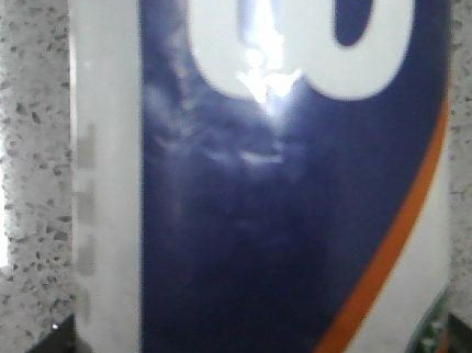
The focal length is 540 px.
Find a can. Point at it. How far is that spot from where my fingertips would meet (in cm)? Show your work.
Where the fingertips would meet: at (256, 335), depth ≈ 11.7 cm
Can: at (258, 212), depth ≈ 7.4 cm
Forward = object depth - fingertip depth = 7.4 - 11.7 = -4.3 cm
Right of the fingertips ≈ -0.1 cm
Down from the fingertips ≈ -2.8 cm
Straight-line distance = sqrt(forward^2 + right^2 + down^2) = sqrt((-4.3)^2 + (-0.1)^2 + (-2.8)^2) = 5.1 cm
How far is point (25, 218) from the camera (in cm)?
14.0
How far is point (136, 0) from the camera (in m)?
0.07
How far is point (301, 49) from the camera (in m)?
0.07
